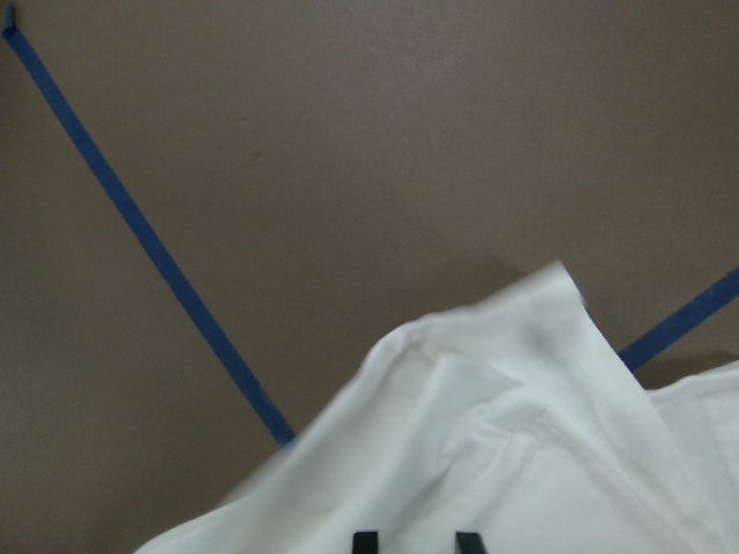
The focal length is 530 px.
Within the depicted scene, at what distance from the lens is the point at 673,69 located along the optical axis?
23.8cm

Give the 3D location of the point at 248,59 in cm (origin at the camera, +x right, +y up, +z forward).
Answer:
(-6.3, 11.2, 27.6)

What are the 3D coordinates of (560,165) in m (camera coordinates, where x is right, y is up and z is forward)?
(0.086, 0.050, 0.243)

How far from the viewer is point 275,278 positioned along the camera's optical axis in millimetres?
263

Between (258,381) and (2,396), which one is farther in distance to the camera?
(2,396)

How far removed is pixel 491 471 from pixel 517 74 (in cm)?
18.1

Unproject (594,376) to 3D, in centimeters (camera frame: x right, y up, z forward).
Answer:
(9.6, -4.4, 22.9)

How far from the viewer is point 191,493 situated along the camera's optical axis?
26.2 centimetres

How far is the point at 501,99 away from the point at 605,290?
9.9 centimetres

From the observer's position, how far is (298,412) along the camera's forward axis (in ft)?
0.838

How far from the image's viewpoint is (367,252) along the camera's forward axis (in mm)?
256

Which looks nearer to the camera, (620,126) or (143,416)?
(620,126)

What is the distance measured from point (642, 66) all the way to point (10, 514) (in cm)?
38.4

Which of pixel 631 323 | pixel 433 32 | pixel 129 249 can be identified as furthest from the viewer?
pixel 129 249

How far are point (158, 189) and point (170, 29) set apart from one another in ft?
0.287

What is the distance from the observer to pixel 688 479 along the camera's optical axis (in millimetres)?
221

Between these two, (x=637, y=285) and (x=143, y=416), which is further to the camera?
(x=143, y=416)

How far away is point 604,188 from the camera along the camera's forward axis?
23.9 centimetres

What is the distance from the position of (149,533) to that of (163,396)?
0.068 meters

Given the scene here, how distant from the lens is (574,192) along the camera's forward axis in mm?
241

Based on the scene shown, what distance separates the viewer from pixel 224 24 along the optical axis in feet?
0.918

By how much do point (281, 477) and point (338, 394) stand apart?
4.7cm

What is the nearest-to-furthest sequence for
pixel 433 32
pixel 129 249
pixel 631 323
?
pixel 631 323
pixel 433 32
pixel 129 249
